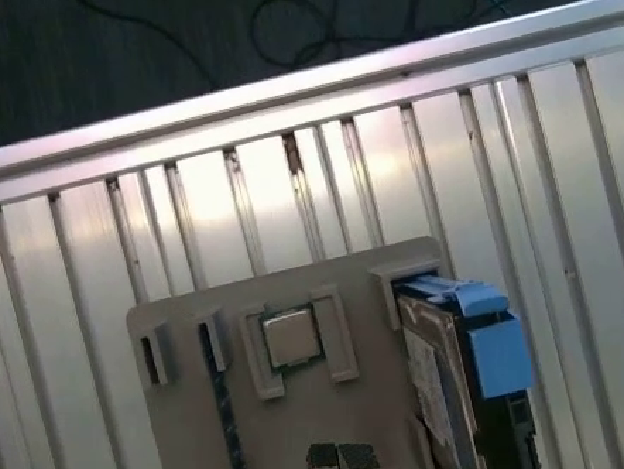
Input: Tell me the distance from the camera to point column 276, row 23.
(A) 57.7 centimeters
(B) 27.1 centimeters
(C) 122.7 centimeters
(D) 12.7 centimeters
Output: (C)
Input: Tell me the distance from the camera to point column 146, row 206.
(A) 58.1 centimeters
(B) 23.4 centimeters
(C) 91.6 centimeters
(D) 36.9 centimeters
Output: (D)
Input: Tell me the distance from the camera to point column 71, row 370.
(A) 78.5 centimeters
(B) 36.2 centimeters
(C) 170.2 centimeters
Output: (B)
